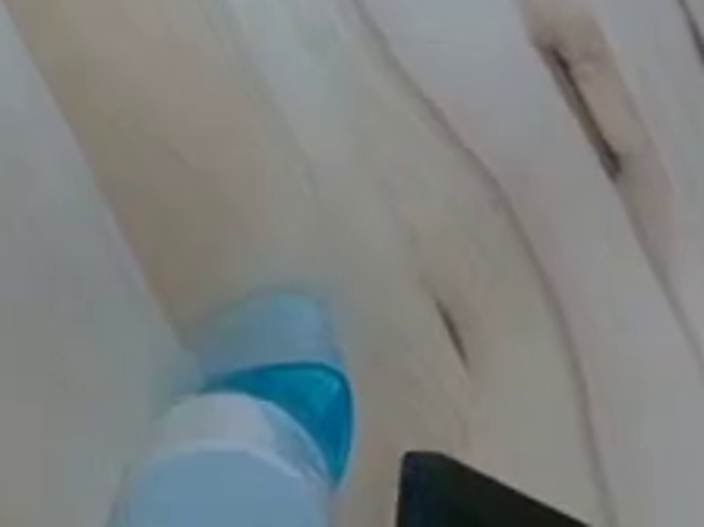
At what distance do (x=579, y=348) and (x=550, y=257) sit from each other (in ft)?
0.06

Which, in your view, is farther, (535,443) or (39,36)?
(535,443)

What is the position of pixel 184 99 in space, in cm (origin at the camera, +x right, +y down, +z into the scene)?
(-3.0, -2.9, 18.1)

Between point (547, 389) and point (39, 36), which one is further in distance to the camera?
point (547, 389)

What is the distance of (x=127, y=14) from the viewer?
178 mm

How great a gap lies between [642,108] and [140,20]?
8.7 centimetres

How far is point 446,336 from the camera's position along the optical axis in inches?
7.64

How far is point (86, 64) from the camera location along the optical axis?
0.584ft

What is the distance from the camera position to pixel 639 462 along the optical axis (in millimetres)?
202

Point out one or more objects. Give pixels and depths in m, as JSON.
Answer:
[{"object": "small blue white-capped bottle", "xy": [228, 512], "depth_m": 0.099}]

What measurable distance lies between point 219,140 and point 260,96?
0.01 meters

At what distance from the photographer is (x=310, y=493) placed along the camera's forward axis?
0.329 feet

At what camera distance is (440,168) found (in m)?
0.19

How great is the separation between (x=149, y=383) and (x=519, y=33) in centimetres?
8.9

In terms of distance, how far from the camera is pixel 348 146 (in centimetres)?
18.7

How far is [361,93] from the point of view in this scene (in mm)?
186

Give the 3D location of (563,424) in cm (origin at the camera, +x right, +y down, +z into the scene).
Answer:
(3.7, 2.9, 19.9)
